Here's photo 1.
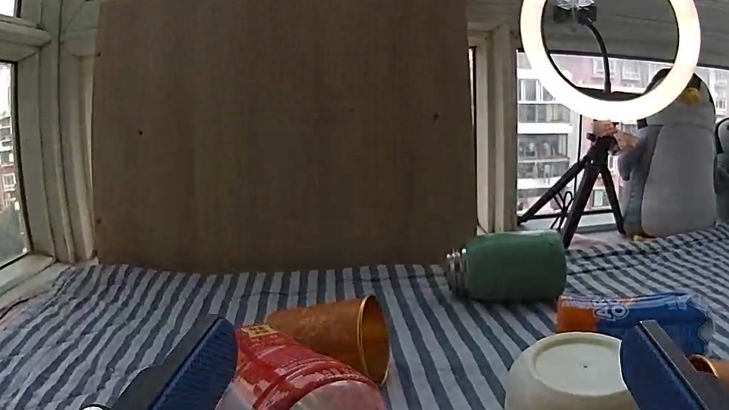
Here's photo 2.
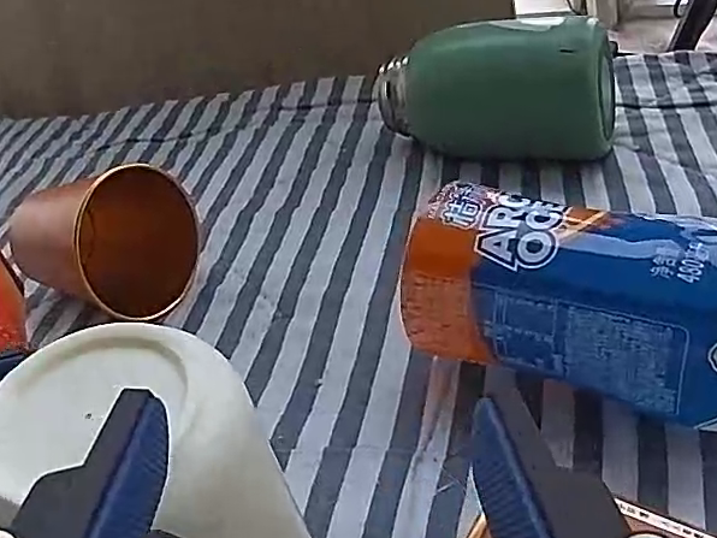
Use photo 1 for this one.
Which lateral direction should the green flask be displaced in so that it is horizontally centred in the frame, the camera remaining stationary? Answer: Left.
